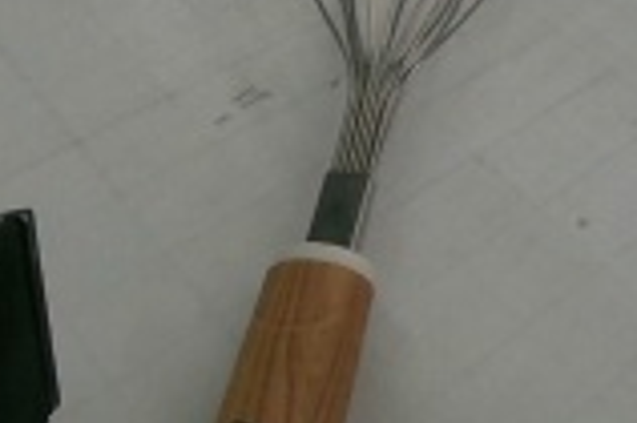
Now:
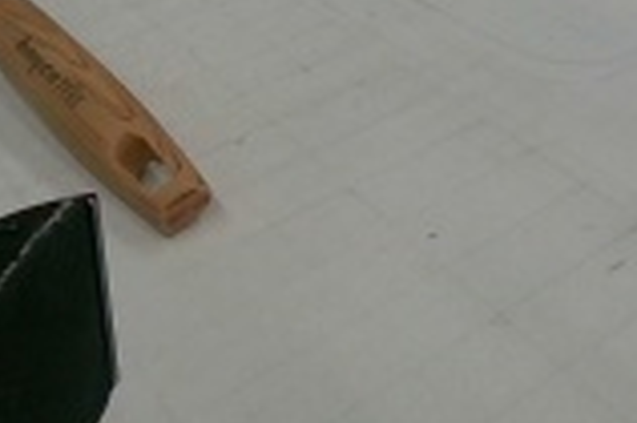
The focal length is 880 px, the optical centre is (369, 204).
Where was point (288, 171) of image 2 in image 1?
[402, 130]
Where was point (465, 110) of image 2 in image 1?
[589, 57]
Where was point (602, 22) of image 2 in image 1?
out of view
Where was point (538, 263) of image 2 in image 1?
out of view
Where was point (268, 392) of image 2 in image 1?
out of view
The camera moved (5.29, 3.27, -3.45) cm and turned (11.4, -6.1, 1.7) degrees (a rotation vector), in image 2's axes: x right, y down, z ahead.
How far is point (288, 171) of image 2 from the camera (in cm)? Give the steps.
Match in image 1: (402, 130)
Lens distortion: small
Corrected for the turn = (402, 130) rotated by (-11.4, 6.1, -1.7) degrees = (497, 304)
Parallax in x = 497 - 288 = 209 px
Pixels from centre = 497 - 369 = 128 px
Depth = (focal length * move right - pixels from centre * move ahead) / parallax = (880 * 5.29 - 128 * (-3.45)) / 209 = (4655.2 - (-441.6)) / 209 = 5096.8 / 209 = 24.4 cm
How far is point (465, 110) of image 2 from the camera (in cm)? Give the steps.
Match in image 1: (589, 57)
Lens distortion: small
Corrected for the turn = (589, 57) rotated by (-11.4, 6.1, -1.7) degrees = (686, 224)
Parallax in x = 686 - 465 = 221 px
Pixels from centre = 686 - 369 = 317 px
Depth = (focal length * move right - pixels from centre * move ahead) / parallax = (880 * 5.29 - 317 * (-3.45)) / 221 = (4655.2 - (-1093.65)) / 221 = 5748.85 / 221 = 26.0 cm
